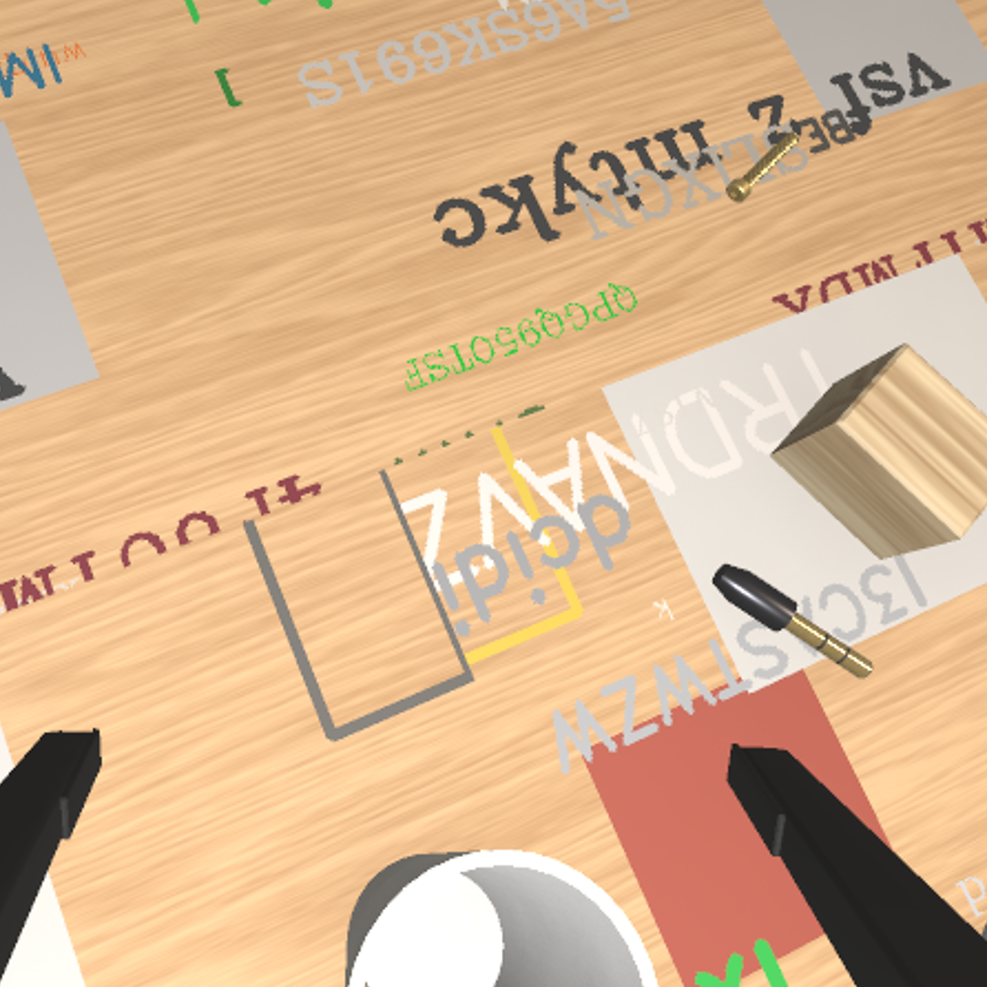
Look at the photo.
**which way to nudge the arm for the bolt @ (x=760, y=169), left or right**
right

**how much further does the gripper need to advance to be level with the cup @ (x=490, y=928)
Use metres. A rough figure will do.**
0.10 m

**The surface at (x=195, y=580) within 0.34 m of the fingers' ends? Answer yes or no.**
yes

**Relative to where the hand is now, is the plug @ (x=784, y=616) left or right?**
right

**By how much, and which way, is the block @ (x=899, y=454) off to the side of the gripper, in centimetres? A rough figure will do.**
15 cm to the right

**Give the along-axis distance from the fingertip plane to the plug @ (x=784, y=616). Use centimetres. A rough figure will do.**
15 cm

